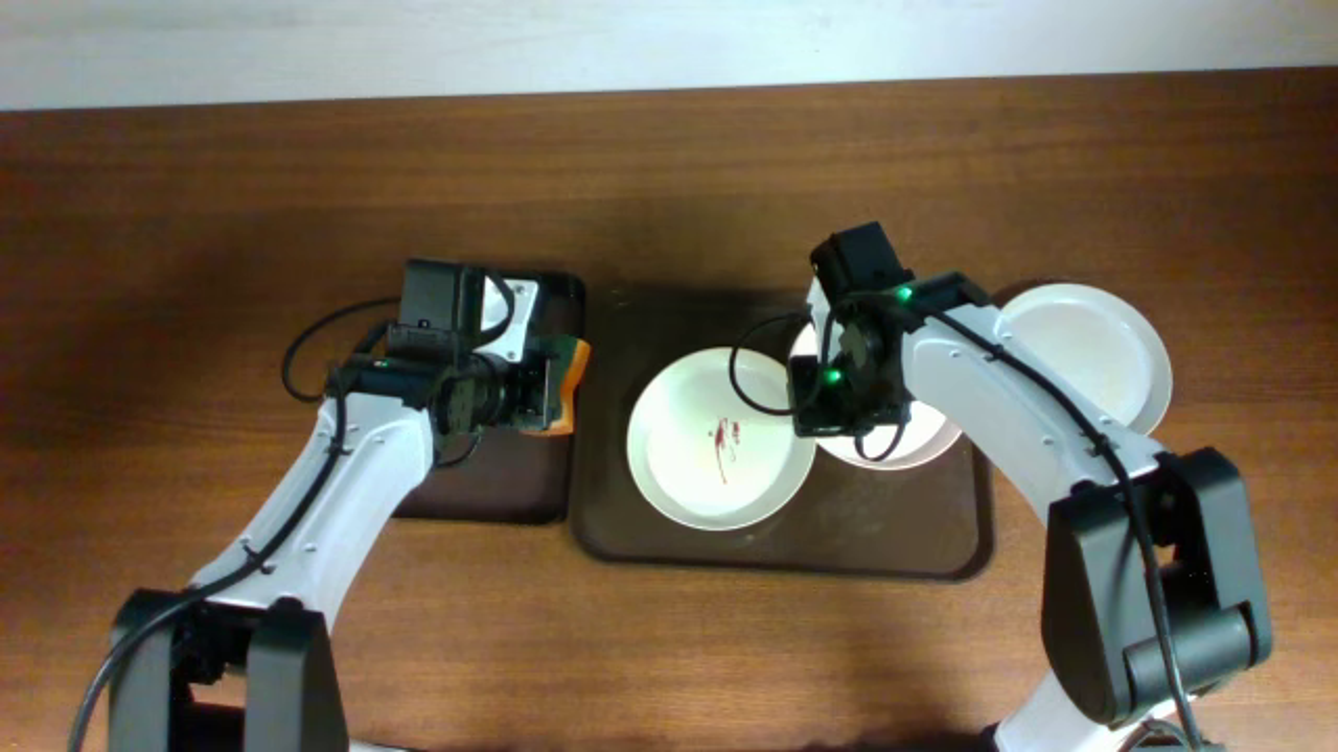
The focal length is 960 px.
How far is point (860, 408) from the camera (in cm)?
77.2
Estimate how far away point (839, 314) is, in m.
0.74
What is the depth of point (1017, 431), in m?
0.53
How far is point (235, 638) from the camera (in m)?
0.46
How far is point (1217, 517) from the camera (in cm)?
46.3
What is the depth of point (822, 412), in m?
0.80
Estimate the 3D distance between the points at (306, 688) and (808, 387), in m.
0.48
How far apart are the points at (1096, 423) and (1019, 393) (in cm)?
4.5
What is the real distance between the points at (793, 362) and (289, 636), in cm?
48.4
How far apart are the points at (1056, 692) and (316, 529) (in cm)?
43.8
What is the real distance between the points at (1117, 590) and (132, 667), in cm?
46.0
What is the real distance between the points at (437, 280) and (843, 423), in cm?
35.0
